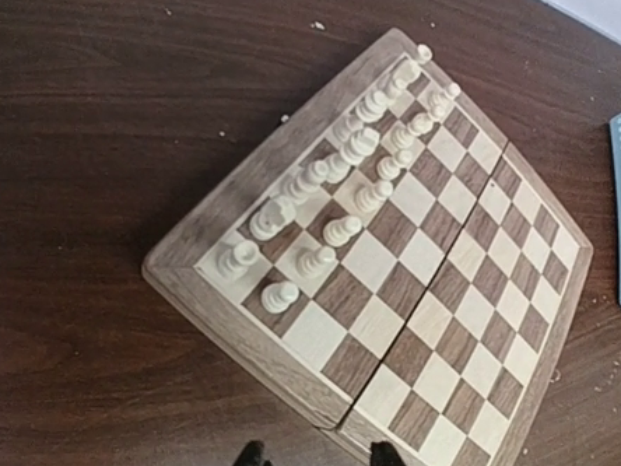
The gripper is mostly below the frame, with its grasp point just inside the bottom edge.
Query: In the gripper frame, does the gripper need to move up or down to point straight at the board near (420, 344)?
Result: down
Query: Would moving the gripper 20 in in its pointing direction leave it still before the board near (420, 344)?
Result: no
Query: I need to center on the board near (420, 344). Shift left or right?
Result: right
